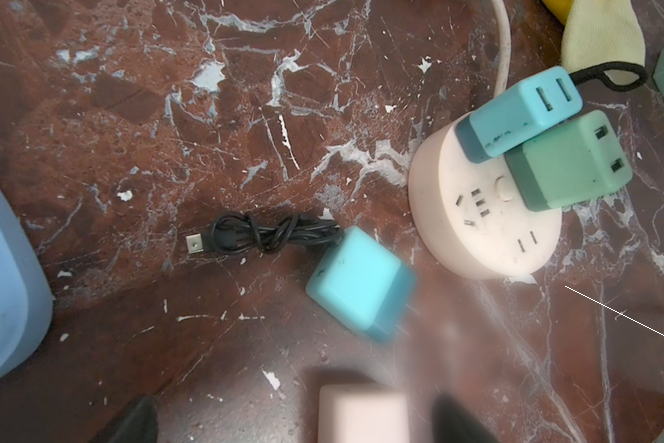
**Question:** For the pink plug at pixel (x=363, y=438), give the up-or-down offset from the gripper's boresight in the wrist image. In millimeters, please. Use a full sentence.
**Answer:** The gripper's vertical error to the pink plug at pixel (x=363, y=438), expressed in its own frame, is 65 millimetres down.

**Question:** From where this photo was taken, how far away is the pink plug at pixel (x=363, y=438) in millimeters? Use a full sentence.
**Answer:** From the lens, the pink plug at pixel (x=363, y=438) is about 156 millimetres away.

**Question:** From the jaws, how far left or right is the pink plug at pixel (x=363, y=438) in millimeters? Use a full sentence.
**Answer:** The lateral shift required before the jaws line up with the pink plug at pixel (x=363, y=438) is 32 millimetres right.

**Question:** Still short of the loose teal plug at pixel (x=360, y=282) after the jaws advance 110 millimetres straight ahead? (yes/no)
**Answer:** No.

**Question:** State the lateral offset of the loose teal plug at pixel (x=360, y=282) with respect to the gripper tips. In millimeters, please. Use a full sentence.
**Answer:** The left-right offset of the loose teal plug at pixel (x=360, y=282) with respect to the end effector is 34 millimetres right.

